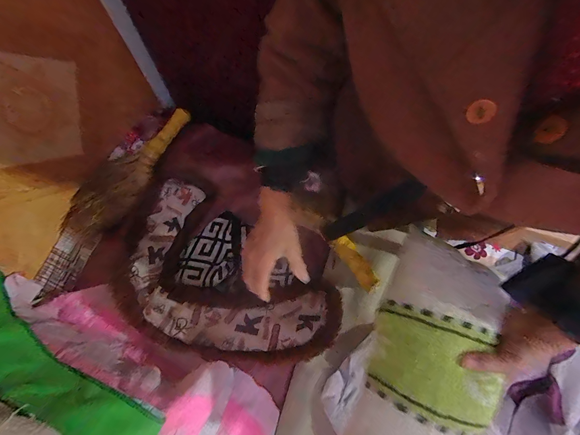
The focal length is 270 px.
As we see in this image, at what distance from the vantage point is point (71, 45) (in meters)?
0.477

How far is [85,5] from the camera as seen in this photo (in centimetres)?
47.9

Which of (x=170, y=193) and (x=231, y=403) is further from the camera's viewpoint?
(x=170, y=193)

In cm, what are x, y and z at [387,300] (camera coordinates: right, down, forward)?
(13.2, 11.2, 36.6)

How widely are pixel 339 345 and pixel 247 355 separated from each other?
16.0cm

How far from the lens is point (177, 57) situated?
2.242 feet

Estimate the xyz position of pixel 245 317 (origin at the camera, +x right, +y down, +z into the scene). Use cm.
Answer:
(-7.7, 17.4, 47.1)

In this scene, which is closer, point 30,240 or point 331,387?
point 331,387

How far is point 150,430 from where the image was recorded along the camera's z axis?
1.051ft

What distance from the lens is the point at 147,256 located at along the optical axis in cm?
52.0

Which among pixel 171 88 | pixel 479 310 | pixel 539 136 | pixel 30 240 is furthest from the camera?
pixel 171 88

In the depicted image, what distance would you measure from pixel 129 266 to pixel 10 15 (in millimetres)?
410

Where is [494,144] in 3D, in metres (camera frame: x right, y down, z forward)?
(0.108, -0.039, 0.143)

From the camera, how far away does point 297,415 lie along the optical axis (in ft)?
1.469

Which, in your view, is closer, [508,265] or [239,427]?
[239,427]

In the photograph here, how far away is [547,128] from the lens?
5.04 inches

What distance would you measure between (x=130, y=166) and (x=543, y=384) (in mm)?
846

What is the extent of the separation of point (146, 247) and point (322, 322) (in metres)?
0.360

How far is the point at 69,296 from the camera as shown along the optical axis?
1.731 ft

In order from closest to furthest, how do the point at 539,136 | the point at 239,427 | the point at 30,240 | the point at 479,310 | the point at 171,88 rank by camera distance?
the point at 539,136, the point at 479,310, the point at 239,427, the point at 30,240, the point at 171,88

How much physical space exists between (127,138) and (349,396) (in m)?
0.697

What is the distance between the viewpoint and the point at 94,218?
547mm

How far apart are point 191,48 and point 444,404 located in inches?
34.04
